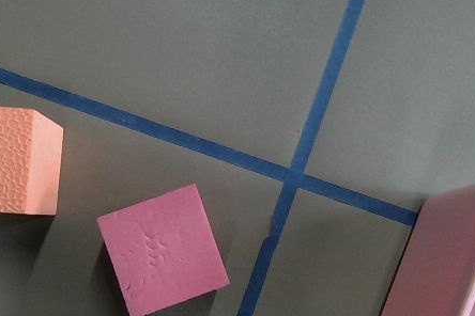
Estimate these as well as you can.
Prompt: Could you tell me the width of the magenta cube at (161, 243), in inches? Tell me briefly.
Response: The magenta cube at (161, 243) has a width of 2.3 inches.

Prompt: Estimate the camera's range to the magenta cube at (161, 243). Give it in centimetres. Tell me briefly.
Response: The camera sees the magenta cube at (161, 243) at a depth of 28.1 centimetres.

